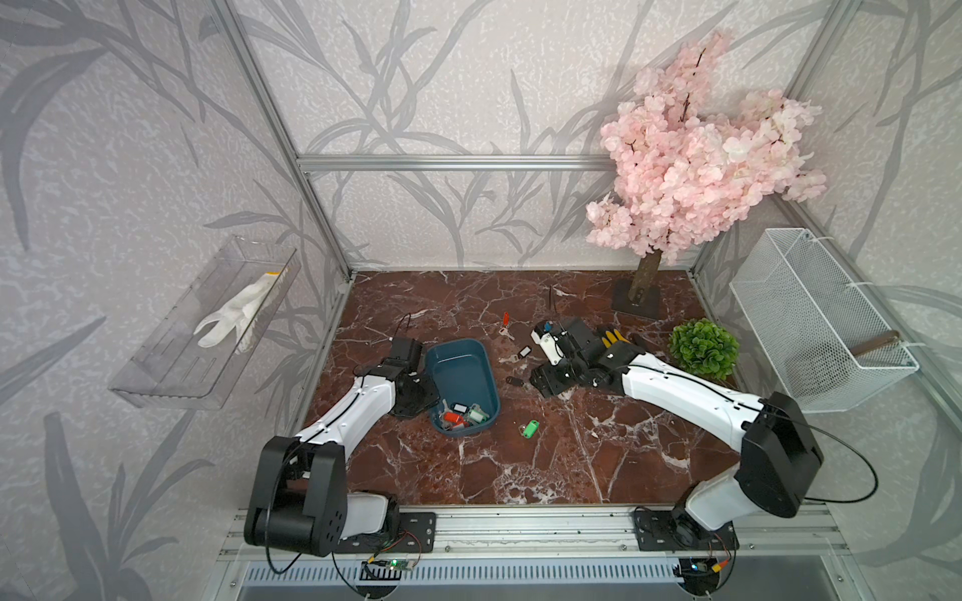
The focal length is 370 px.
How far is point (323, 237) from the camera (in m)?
1.118
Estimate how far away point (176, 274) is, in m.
0.642
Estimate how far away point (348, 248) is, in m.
1.197
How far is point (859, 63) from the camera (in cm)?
71.0
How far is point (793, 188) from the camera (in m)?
0.763
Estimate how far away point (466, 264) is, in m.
1.263
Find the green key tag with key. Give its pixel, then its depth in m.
(529, 431), 0.888 m
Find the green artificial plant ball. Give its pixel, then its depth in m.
(705, 343), 0.877 m
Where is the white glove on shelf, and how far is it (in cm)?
(242, 313), 64.4 cm
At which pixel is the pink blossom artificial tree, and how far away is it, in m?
(689, 158), 0.629 m
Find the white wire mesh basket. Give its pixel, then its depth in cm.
(834, 355), 61.7 cm
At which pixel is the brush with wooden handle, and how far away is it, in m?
(895, 336), 0.606 m
